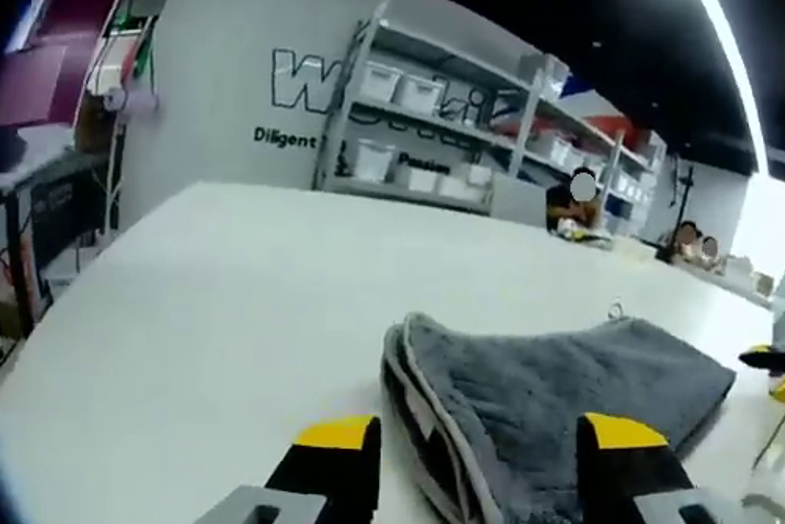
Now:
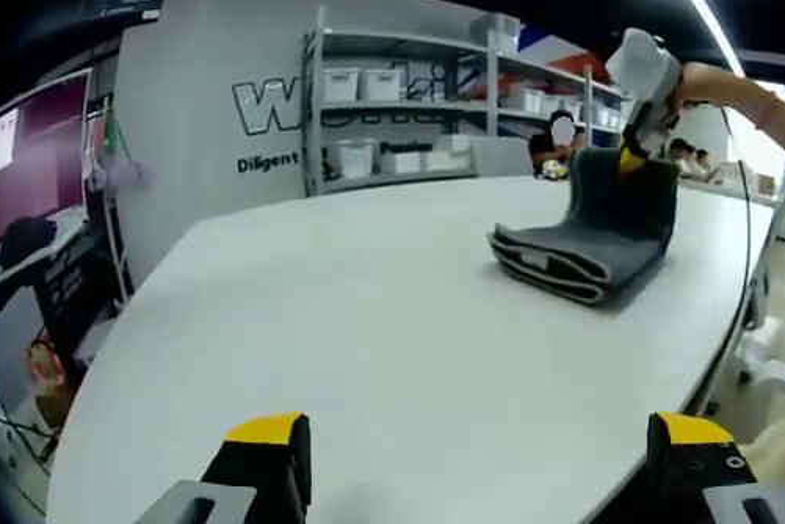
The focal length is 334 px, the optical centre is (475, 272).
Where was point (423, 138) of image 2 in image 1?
[444, 160]
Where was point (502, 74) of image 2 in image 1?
[537, 117]
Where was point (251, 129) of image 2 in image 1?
[278, 100]
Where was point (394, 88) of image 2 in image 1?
[429, 101]
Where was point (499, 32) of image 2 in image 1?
[546, 74]
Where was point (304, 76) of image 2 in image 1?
[346, 62]
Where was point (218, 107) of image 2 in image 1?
[254, 67]
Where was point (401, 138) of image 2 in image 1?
[422, 154]
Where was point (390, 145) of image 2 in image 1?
[410, 157]
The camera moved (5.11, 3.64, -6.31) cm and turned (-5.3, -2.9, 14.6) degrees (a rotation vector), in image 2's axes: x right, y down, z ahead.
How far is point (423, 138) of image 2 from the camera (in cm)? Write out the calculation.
Match in image 1: (444, 160)
Lens distortion: too large to triangulate
Depth by eye ≈ 298.7 cm
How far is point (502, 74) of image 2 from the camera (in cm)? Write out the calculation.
Match in image 1: (537, 117)
Lens distortion: too large to triangulate
Depth by eye ≈ 323.5 cm
